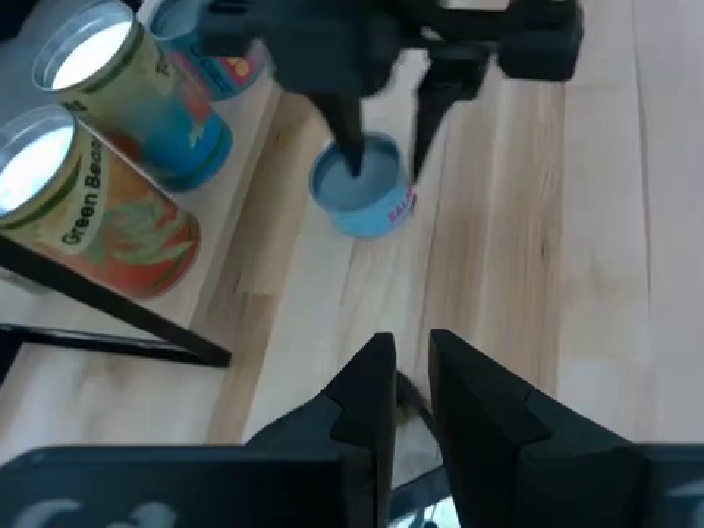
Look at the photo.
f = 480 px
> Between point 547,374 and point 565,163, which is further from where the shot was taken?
Point 565,163
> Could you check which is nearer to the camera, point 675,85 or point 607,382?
Point 607,382
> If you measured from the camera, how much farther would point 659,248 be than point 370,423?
19.4 cm
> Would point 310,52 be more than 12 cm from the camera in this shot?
Yes
